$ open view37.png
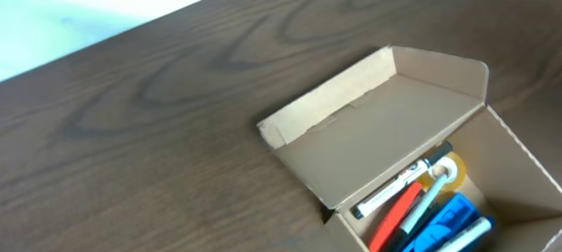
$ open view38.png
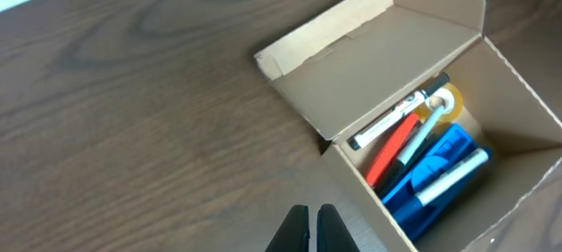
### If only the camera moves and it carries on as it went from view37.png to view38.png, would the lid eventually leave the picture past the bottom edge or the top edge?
The top edge

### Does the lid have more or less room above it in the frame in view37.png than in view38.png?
More

